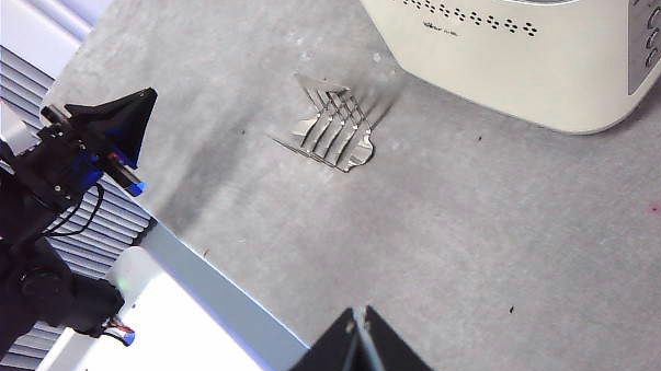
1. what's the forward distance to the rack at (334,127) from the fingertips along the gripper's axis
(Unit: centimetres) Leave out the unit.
44.3
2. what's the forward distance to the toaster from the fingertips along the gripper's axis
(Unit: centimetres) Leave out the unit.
22.6
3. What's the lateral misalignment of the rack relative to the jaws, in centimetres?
2.7 to the left
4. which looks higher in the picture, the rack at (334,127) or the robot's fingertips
the rack at (334,127)
